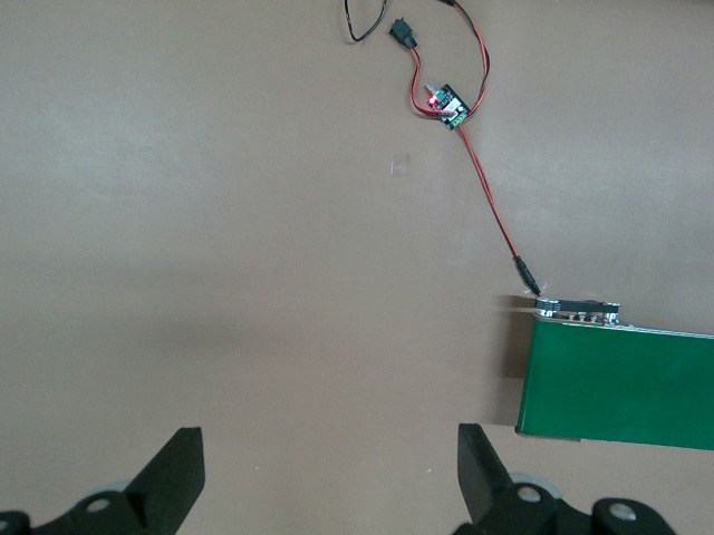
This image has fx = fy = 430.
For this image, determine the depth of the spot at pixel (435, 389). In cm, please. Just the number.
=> 61.4
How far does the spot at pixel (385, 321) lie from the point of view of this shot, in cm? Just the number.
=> 60.0
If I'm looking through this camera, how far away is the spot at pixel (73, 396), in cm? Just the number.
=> 60.4
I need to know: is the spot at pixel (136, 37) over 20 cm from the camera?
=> Yes
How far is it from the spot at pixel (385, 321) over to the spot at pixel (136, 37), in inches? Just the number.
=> 19.3
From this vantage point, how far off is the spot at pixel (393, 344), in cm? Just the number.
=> 60.5
